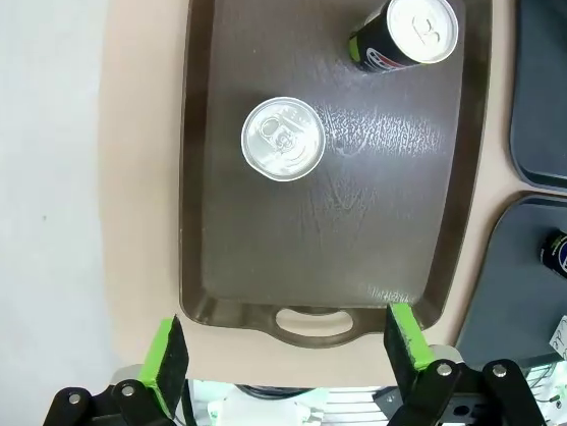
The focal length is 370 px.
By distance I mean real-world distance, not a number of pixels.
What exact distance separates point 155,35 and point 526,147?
0.410m

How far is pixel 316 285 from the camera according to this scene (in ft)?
1.274

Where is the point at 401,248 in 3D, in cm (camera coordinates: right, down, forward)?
(12.6, 3.8, 38.0)

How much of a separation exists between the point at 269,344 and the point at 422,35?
0.353m

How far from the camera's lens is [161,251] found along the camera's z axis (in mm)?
371

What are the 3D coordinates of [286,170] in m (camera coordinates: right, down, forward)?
(0.002, -0.026, 0.230)

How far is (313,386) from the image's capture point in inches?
17.12

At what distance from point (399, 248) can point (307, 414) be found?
422 millimetres

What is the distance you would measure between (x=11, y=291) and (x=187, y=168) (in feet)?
1.369

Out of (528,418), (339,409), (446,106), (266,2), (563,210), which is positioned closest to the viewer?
(528,418)

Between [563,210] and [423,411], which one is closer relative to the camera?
[423,411]

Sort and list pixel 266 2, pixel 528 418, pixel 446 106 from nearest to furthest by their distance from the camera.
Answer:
pixel 528 418
pixel 266 2
pixel 446 106

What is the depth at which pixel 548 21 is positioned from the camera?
1.005 feet

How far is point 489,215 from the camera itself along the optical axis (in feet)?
1.233

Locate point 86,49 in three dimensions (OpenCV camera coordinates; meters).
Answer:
(-0.193, -0.161, 0.302)

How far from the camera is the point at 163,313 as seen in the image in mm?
396

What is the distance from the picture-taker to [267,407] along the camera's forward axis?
0.569 metres

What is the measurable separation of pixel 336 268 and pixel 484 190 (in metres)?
0.186

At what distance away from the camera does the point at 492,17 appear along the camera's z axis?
288mm

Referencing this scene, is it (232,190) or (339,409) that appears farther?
(339,409)

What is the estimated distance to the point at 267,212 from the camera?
36.0cm

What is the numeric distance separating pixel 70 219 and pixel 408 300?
40.0 cm

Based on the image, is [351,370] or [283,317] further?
[351,370]
